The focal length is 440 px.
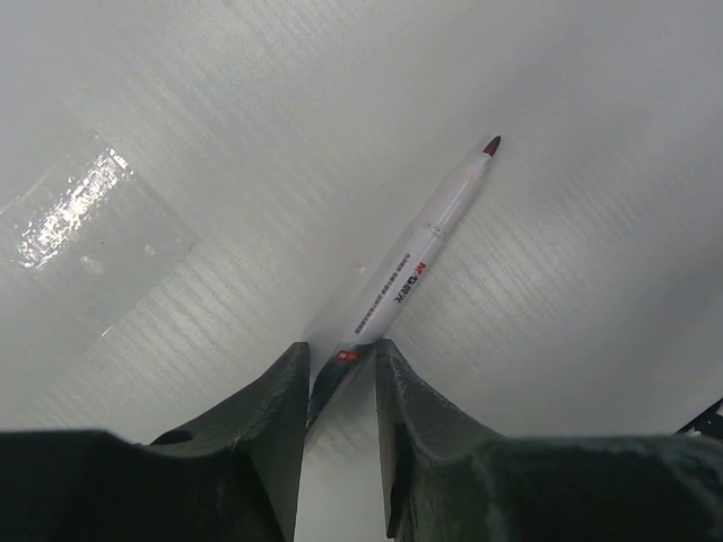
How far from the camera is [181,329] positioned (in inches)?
5.80

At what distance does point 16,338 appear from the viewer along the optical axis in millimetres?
146

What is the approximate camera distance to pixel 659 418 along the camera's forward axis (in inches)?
6.31

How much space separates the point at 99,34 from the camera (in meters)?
0.129

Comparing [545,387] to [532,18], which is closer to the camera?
[532,18]

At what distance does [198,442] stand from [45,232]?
110mm

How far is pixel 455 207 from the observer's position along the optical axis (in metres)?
0.142

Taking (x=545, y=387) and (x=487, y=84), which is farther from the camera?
(x=545, y=387)

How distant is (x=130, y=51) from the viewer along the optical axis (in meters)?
0.130

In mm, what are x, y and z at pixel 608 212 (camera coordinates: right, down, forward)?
(80, -21, 145)

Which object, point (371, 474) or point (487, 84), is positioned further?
point (371, 474)

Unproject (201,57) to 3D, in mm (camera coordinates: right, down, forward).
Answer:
(-50, -66, 131)

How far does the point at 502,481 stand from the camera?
0.105 feet

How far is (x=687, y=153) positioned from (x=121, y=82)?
0.591ft

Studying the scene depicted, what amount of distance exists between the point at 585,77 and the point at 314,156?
0.088 metres

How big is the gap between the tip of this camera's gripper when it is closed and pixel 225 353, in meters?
0.040

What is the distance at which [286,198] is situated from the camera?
14.0 centimetres

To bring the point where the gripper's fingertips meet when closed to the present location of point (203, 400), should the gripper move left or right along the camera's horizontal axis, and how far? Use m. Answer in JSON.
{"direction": "left", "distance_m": 0.049}

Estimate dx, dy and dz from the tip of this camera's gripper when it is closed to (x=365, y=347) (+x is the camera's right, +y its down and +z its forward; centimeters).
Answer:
(0.8, 0.0, 0.1)

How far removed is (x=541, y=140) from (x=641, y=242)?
4.9 centimetres

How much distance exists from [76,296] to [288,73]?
100 millimetres

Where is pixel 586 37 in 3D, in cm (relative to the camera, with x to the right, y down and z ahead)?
(6.8, -7.3, 13.4)

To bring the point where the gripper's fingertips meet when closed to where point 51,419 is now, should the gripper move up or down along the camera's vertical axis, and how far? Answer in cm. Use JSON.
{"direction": "down", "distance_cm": 2.6}

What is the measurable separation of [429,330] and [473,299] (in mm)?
18

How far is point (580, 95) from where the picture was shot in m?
0.137
